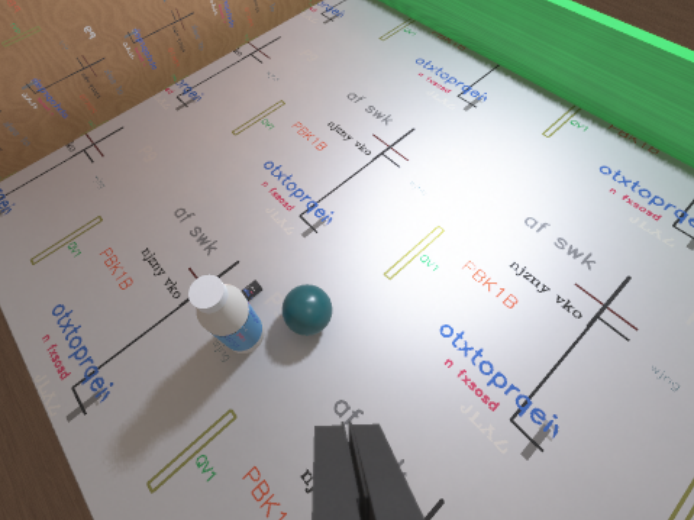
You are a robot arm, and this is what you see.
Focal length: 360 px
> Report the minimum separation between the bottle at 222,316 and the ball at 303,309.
roughly 2.6 cm
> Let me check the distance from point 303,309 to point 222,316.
roughly 9.2 cm
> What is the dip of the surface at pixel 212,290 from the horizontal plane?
roughly 0 degrees
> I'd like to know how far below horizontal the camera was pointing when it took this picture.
roughly 65 degrees
